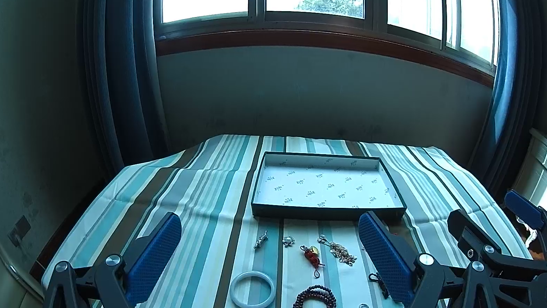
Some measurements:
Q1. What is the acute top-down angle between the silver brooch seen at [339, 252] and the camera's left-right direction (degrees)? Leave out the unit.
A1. 50

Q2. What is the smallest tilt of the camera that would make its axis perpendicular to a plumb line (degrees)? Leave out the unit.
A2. 30

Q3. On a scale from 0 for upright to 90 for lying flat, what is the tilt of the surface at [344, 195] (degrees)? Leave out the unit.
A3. 90

